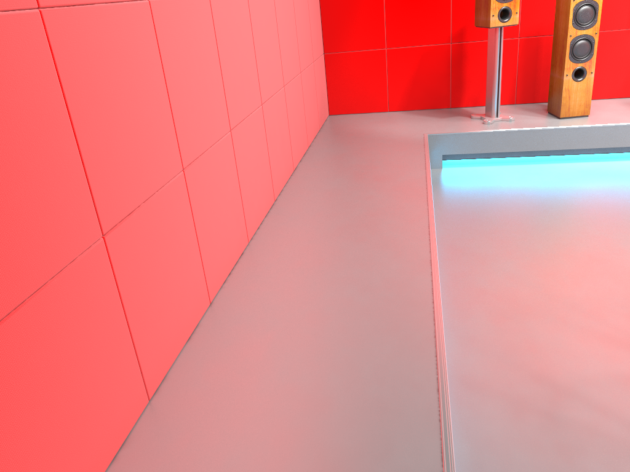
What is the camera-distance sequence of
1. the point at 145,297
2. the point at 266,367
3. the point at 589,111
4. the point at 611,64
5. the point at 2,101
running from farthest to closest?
the point at 611,64 → the point at 589,111 → the point at 266,367 → the point at 145,297 → the point at 2,101

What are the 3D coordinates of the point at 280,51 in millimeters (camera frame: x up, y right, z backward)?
(1016, -191, -2997)

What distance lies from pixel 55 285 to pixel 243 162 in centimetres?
131

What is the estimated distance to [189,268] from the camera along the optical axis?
177 cm

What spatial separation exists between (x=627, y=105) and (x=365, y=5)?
207 centimetres

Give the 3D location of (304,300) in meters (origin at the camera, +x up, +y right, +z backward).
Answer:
(-0.23, -0.04, -1.90)

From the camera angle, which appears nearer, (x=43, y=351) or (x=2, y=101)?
(x=2, y=101)

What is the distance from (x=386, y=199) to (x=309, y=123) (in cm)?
127

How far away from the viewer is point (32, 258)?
3.45 feet

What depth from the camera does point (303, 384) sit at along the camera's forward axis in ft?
4.92

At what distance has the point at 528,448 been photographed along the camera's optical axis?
1539 mm

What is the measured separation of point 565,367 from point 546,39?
310 cm

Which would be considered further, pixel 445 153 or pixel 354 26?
pixel 354 26

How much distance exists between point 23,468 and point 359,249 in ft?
4.79

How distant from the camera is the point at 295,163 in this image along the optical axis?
331 centimetres

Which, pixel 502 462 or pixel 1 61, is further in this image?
pixel 502 462

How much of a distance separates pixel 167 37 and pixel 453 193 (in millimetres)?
2203

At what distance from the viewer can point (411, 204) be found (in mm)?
2623

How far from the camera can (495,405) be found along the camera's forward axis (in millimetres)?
1705

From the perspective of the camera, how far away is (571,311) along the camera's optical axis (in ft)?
6.96

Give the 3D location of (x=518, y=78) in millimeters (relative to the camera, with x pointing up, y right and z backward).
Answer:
(1228, 1582, -4246)

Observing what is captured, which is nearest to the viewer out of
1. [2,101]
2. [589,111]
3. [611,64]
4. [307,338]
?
[2,101]

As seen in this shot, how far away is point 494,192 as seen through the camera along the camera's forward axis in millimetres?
3345
